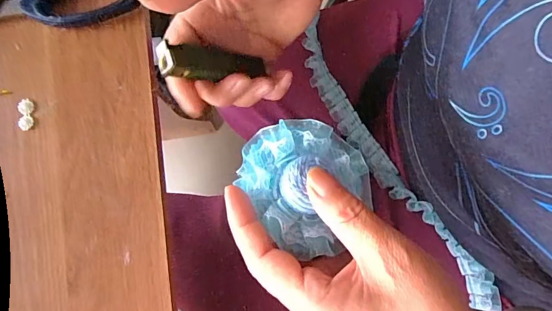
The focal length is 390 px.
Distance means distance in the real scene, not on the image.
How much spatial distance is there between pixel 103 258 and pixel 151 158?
0.07 meters

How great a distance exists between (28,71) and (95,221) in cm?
11.2

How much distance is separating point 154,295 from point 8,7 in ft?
0.70

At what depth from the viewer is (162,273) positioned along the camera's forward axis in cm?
24.2

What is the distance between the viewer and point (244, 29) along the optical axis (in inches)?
10.33

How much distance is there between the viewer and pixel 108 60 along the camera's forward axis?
26.7 centimetres

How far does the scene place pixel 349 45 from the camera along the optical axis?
44.8cm

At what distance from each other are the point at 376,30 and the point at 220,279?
315mm

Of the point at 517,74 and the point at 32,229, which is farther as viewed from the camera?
the point at 32,229

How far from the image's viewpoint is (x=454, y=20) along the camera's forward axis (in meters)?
0.23

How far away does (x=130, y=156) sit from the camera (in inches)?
10.07

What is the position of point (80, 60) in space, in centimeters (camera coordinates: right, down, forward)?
(-13.3, -6.5, 26.8)

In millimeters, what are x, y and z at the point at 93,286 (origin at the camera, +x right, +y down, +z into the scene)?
(-111, 79, 239)

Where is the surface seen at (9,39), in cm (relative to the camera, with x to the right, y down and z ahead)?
(-18.0, -7.8, 26.6)

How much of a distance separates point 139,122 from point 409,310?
0.20 m

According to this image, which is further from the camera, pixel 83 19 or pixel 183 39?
pixel 83 19

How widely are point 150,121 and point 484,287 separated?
32.0cm

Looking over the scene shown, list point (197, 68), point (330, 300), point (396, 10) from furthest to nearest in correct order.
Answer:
point (396, 10), point (197, 68), point (330, 300)

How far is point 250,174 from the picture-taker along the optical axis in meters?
0.22

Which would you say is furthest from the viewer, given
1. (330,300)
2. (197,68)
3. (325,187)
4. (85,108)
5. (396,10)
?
(396,10)

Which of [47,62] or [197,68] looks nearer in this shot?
[197,68]

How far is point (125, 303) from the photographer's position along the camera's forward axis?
238 mm

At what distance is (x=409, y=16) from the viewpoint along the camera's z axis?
426mm
